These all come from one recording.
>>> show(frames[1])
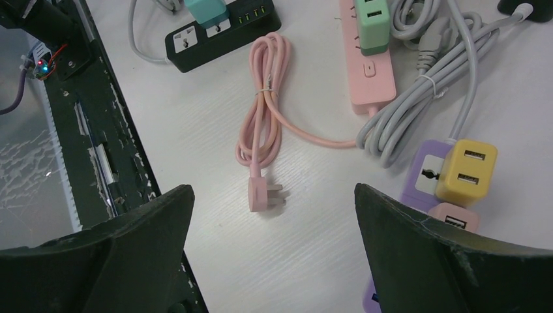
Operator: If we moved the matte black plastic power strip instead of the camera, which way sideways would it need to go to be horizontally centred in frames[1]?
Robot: right
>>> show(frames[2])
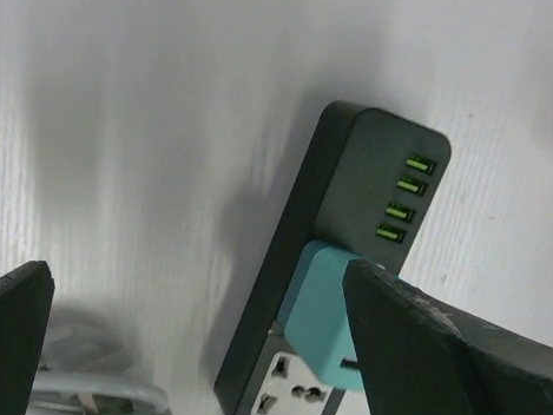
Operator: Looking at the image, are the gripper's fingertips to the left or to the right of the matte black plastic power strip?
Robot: left
